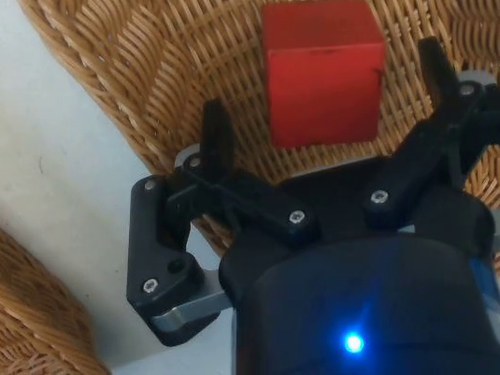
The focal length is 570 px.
- Could you tell me whether the cube would fit into a gap 9.3 cm wide?
- yes
- How far is the cube from where the picture was taken?
- around 23.6 cm
